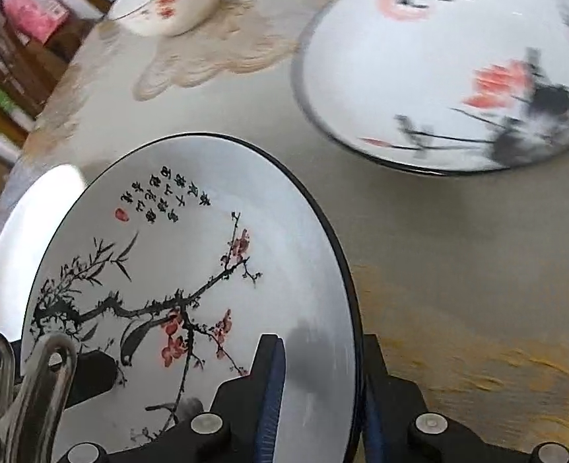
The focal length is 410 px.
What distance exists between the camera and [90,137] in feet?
1.23

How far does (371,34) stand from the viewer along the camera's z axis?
0.757 feet

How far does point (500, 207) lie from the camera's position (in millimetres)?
165

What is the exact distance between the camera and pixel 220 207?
163 mm

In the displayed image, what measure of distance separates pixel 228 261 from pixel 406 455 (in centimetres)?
10.5

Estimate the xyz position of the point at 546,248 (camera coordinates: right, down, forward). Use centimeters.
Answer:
(11.1, 0.6, 14.7)

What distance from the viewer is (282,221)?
147mm

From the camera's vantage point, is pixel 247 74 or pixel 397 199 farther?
pixel 247 74

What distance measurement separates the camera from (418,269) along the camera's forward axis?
0.565 feet

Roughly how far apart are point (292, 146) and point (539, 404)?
0.613 ft

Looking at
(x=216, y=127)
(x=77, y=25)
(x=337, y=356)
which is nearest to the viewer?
(x=337, y=356)

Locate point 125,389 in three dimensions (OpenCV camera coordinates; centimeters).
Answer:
(-7.0, 6.8, 15.9)

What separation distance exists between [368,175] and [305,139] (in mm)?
50

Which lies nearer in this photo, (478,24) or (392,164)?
(392,164)

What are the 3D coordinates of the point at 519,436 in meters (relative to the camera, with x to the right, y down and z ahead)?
(0.089, 0.079, 0.123)

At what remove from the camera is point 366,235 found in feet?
0.62

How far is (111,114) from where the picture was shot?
37.2 centimetres

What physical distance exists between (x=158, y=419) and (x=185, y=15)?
1.115 ft

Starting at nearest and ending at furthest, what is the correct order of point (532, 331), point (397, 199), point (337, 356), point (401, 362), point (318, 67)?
point (337, 356) → point (532, 331) → point (401, 362) → point (397, 199) → point (318, 67)

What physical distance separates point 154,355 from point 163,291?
0.091ft

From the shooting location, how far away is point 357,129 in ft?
0.64

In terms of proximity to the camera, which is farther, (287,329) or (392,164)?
(392,164)

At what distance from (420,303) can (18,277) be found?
1.134ft
